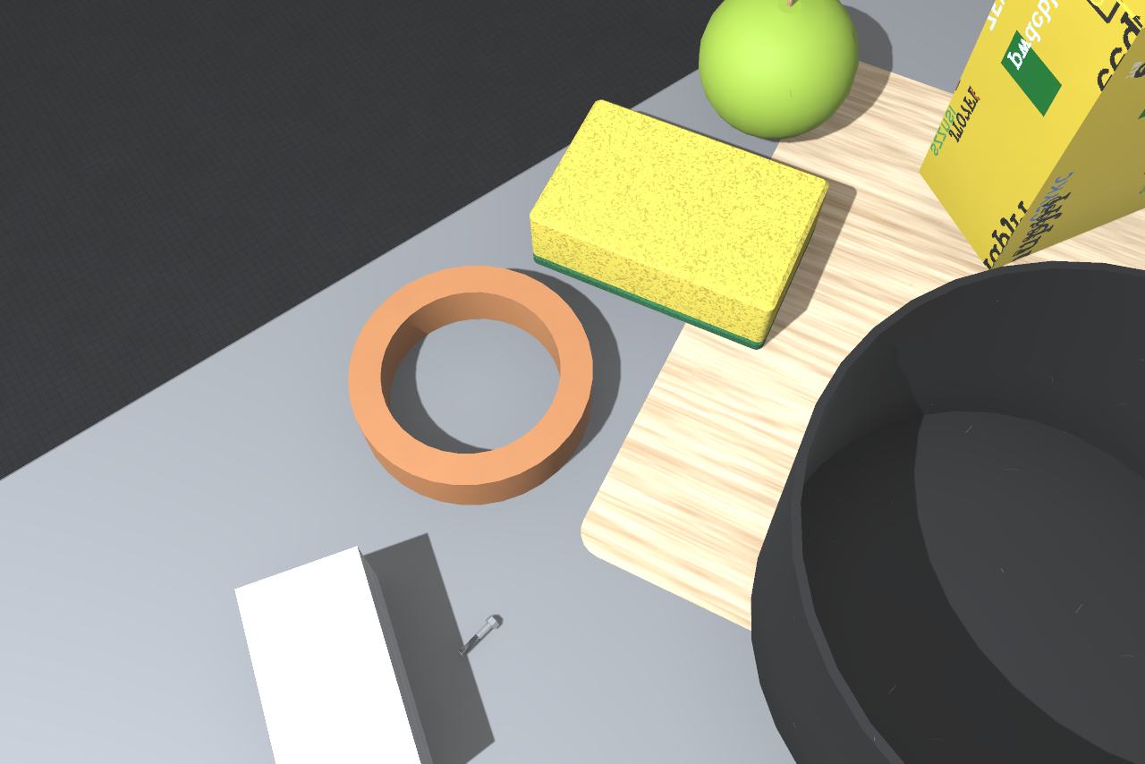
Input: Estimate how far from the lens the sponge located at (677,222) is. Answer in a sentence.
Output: The estimated depth of the sponge located at (677,222) from the camera is 467 mm.
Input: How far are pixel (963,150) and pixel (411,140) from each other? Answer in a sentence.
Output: Pixel (411,140) lies at a distance from pixel (963,150) of about 1226 mm.
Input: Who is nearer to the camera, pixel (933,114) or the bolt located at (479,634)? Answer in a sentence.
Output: The nearer to the camera, of pixel (933,114) and the bolt located at (479,634), is the bolt located at (479,634).
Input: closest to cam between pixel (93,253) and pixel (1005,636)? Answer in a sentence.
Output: Looking at pixel (93,253) and pixel (1005,636), what sits nearer the lens is pixel (1005,636).
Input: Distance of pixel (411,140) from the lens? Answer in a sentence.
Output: The distance from the camera to pixel (411,140) is 1605 mm.
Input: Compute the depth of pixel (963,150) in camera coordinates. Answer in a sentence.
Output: From where the picture was taken, pixel (963,150) is about 480 mm away.
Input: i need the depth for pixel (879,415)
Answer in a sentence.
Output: In this image, the depth of pixel (879,415) is roughly 445 mm.
